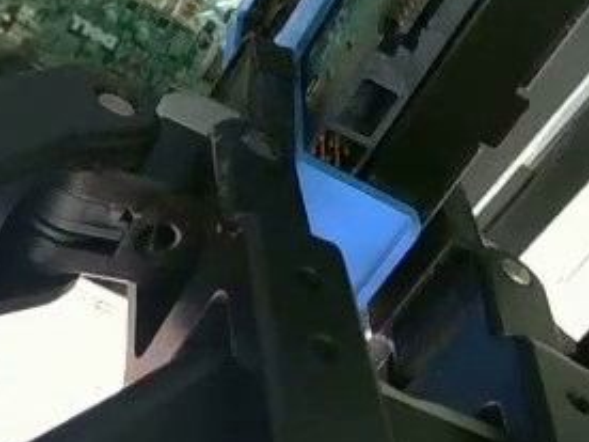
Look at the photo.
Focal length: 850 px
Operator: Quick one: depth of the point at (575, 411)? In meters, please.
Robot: ~0.092 m
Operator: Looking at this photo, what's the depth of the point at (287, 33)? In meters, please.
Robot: ~0.154 m
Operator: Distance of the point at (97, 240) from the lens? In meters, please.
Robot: ~0.104 m
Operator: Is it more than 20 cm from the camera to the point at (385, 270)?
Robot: No
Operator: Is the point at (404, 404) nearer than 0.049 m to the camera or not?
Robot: No
